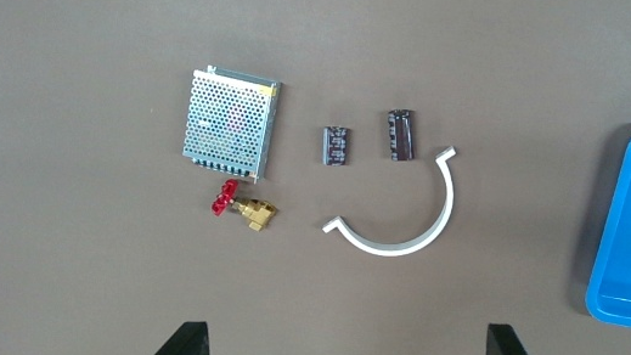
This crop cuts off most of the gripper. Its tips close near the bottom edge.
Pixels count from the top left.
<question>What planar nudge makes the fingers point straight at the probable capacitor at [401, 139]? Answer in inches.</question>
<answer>1.6 in right and 2.6 in up.</answer>
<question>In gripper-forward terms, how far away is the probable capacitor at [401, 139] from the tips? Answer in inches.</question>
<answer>About 16.9 in.</answer>
